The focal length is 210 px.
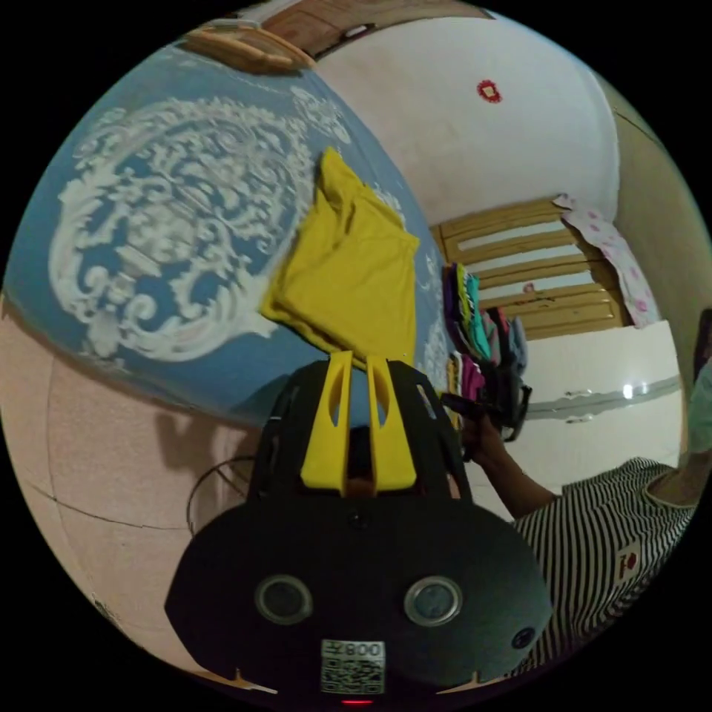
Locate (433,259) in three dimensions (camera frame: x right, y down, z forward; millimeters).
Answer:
(496, -694, 1262)

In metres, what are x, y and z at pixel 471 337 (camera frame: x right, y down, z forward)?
(0.740, -0.167, 1.271)

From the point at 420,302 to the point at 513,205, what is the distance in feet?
12.270

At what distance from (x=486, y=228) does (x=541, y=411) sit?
9.688 ft

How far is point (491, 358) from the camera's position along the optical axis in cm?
163.4

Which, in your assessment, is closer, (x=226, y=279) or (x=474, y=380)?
(x=226, y=279)

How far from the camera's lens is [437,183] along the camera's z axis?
247.1 centimetres

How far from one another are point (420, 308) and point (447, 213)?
352.3 cm

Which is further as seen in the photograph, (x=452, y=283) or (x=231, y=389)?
(x=452, y=283)

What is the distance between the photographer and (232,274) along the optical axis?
0.236m

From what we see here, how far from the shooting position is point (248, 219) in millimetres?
255

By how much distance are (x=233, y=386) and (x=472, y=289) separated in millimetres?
1534

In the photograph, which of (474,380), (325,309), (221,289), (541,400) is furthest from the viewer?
(541,400)

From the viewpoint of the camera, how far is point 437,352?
1.024 m

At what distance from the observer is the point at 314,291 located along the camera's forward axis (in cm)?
32.5

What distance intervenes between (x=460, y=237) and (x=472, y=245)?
28.9 cm

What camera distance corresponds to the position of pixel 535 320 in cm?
201.3

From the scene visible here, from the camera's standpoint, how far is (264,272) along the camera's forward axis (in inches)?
11.04

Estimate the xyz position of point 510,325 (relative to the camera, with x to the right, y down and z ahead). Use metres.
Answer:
(1.498, -0.367, 1.743)

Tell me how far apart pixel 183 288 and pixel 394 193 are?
1071 millimetres

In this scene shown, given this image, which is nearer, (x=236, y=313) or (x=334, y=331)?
(x=236, y=313)

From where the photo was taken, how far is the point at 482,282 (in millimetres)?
2585

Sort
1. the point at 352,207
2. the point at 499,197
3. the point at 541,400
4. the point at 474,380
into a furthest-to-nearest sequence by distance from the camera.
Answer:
the point at 499,197
the point at 541,400
the point at 474,380
the point at 352,207
